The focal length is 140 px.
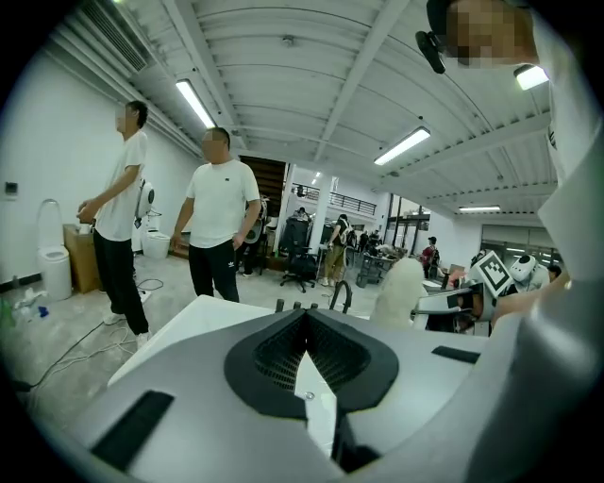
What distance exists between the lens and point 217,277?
100.0cm

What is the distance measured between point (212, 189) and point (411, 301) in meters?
1.157

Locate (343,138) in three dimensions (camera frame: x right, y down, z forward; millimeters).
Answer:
(714, -1935, 2245)

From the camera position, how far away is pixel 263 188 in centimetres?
421.8

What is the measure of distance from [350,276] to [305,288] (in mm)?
1645

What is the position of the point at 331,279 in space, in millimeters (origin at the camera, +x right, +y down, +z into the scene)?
(559, 779, 2933)

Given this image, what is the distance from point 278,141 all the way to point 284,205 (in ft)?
4.869

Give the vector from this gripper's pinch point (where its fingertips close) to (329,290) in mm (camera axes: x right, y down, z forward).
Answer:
(473, 871, 2582)

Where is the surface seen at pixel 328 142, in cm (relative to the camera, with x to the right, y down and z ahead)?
(41.3, -175.1, 218.5)

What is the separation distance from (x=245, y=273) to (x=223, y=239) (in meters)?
1.791

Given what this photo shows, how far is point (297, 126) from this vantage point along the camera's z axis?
215.5 cm

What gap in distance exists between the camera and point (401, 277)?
0.648 feet

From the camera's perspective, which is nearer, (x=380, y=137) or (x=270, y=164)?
(x=380, y=137)

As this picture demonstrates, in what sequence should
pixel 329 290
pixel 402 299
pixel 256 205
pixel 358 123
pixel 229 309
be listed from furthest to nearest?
pixel 329 290 → pixel 358 123 → pixel 256 205 → pixel 229 309 → pixel 402 299

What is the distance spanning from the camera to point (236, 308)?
714 mm

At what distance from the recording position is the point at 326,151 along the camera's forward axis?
2.845 m

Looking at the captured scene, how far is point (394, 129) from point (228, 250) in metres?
2.737

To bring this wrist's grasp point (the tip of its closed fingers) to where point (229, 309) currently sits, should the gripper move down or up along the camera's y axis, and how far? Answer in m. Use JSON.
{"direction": "down", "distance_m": 0.316}

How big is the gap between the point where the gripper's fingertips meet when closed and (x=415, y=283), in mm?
184

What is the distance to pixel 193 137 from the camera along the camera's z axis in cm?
231.3

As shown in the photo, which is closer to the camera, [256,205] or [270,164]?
[256,205]

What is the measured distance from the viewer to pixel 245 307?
747 mm

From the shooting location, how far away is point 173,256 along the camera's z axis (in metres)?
2.423

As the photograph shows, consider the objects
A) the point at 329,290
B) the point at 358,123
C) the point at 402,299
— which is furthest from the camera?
the point at 329,290

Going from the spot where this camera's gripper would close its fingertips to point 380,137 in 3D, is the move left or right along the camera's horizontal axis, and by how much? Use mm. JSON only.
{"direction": "right", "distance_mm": 1270}

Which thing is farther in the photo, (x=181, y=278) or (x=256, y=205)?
(x=181, y=278)

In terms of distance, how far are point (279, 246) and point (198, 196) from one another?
9.056ft
